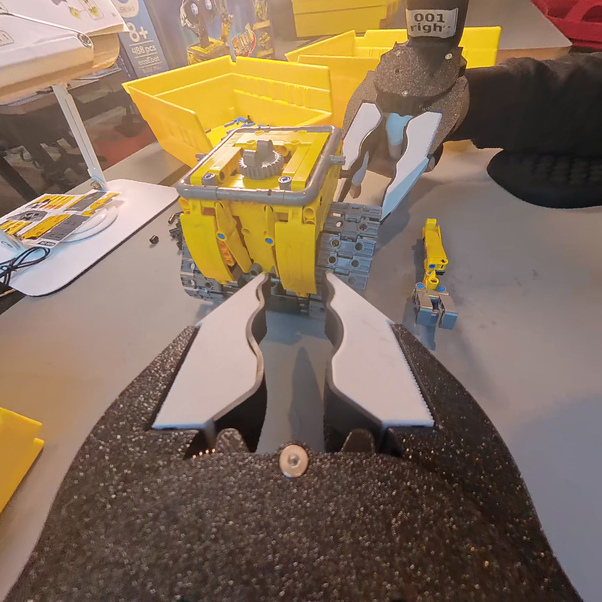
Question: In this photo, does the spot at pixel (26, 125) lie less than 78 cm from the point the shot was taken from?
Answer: No.

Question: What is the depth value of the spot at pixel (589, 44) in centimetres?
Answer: 63.3 cm.

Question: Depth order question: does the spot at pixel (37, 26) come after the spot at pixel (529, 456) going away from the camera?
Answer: Yes.

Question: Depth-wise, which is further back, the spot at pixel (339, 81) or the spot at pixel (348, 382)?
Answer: The farther one is the spot at pixel (339, 81).

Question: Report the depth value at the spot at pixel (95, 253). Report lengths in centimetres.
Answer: About 30.3 cm from the camera.

